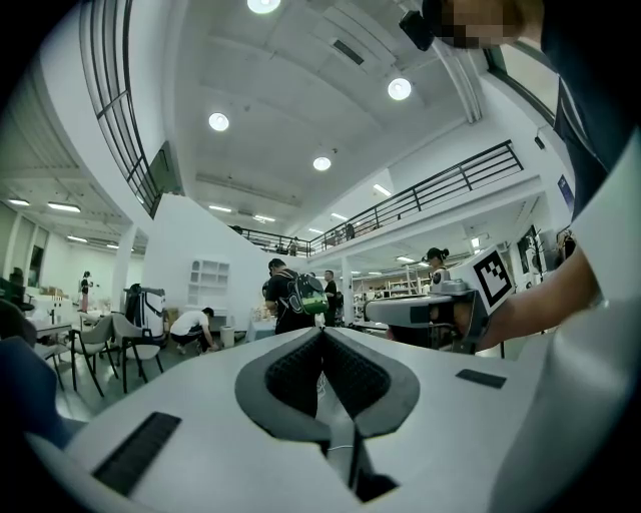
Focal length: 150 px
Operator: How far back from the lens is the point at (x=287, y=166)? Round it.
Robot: 680 centimetres
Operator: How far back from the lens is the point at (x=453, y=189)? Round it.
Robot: 333 centimetres
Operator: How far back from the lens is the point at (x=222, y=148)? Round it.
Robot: 511 centimetres
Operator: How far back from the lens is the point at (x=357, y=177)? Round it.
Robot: 738 centimetres
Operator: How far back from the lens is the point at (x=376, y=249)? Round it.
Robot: 526 centimetres
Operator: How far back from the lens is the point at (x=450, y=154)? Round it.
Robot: 336 centimetres
